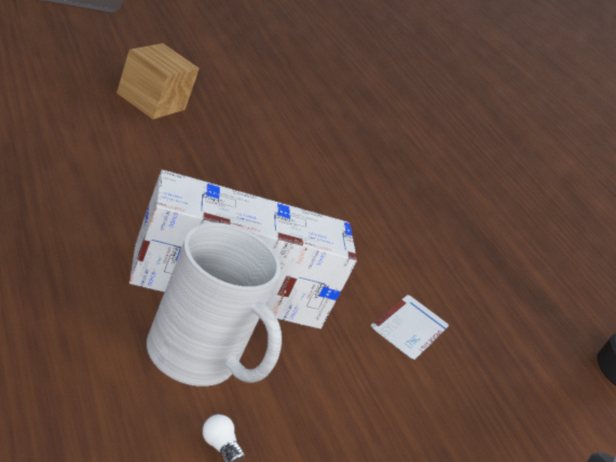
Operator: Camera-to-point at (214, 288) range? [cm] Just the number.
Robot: 60.1
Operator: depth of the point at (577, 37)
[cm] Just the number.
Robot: 212.8
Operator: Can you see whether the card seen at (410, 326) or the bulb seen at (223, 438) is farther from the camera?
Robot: card
